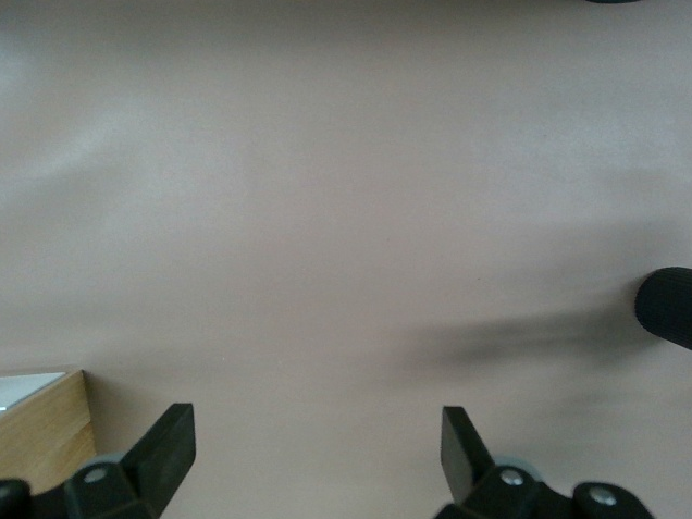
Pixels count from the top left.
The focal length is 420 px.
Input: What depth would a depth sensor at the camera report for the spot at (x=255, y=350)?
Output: Close to 570 mm.
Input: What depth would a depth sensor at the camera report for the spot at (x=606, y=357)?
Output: Close to 569 mm.
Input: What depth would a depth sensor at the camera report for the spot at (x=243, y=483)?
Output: Close to 597 mm.
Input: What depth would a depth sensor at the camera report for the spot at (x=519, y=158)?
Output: Close to 535 mm.
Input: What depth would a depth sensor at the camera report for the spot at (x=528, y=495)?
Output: Close to 98 mm.
